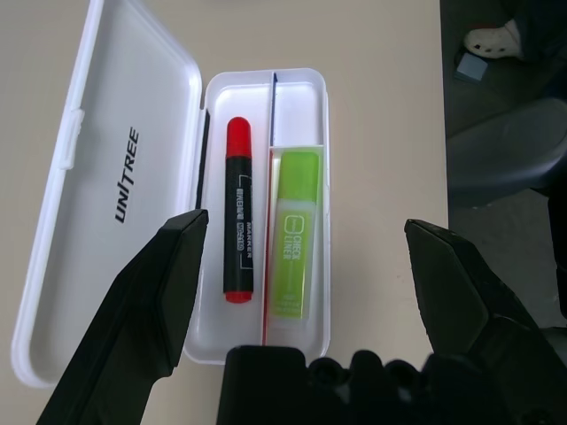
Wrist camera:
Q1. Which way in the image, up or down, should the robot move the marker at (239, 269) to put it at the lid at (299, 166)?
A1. Up

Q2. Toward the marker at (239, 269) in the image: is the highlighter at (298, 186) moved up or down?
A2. Down

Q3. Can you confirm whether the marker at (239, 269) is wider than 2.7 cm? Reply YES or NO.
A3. NO

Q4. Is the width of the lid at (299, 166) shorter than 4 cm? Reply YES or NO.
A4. YES

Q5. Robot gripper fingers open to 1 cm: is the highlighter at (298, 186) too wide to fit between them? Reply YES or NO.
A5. YES

